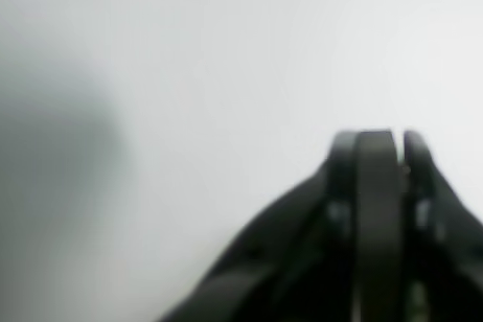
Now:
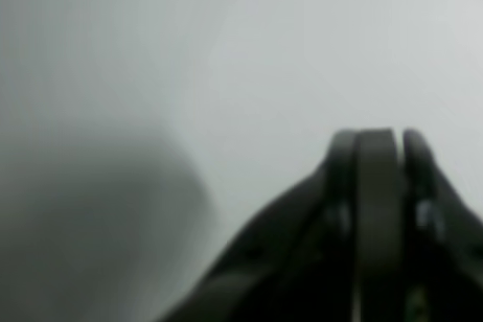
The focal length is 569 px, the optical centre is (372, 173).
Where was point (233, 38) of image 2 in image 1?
[156, 217]
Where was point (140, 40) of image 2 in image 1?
[59, 197]
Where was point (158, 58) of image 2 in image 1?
[74, 219]
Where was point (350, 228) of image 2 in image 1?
on the gripper
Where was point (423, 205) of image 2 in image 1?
on the gripper
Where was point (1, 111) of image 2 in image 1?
out of view
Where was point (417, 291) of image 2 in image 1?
on the gripper
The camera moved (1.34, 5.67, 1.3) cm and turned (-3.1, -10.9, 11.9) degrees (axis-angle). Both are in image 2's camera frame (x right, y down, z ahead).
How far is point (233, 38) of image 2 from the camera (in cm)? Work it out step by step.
In image 1: (156, 217)
Lens distortion: small
With the camera's turn undone = (156, 217) rotated by (3.1, 10.9, -11.9) degrees = (282, 215)
Parallax in y = 215 - 38 = 177 px
Pixels from centre = 215 - 173 = 42 px
Depth = (focal length * move down - pixels from centre * move ahead) / parallax = (569 * 5.67 - 42 * 1.3) / 177 = (3226.23 - 54.6) / 177 = 3171.63 / 177 = 17.9 cm
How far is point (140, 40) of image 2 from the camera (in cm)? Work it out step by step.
In image 1: (59, 197)
Lens distortion: small
With the camera's turn undone = (59, 197) rotated by (3.1, 10.9, -11.9) degrees = (196, 214)
Parallax in y = 214 - 40 = 174 px
Pixels from centre = 214 - 173 = 41 px
Depth = (focal length * move down - pixels from centre * move ahead) / parallax = (569 * 5.67 - 41 * 1.3) / 174 = (3226.23 - 53.3) / 174 = 3172.93 / 174 = 18.2 cm
